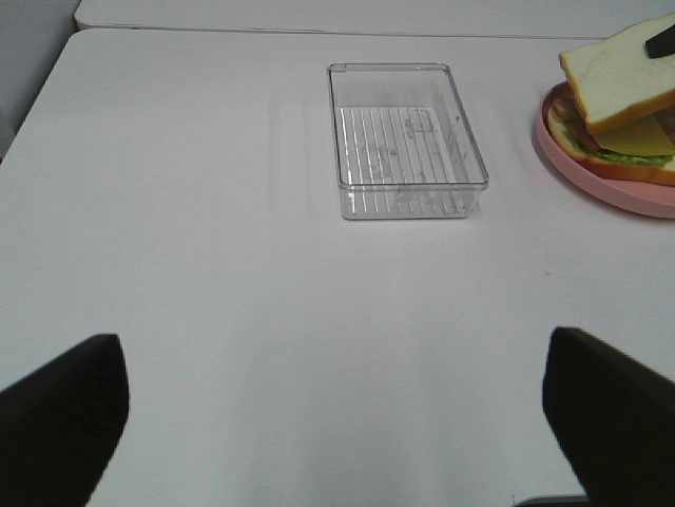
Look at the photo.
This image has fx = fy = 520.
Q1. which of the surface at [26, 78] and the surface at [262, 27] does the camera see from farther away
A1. The surface at [262, 27] is the more distant one.

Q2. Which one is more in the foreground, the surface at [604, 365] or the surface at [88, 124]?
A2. The surface at [604, 365] is nearer the lens.

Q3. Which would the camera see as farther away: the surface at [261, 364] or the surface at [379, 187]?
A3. The surface at [379, 187] is farther.

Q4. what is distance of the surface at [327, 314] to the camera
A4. Depth: 16.2 inches.

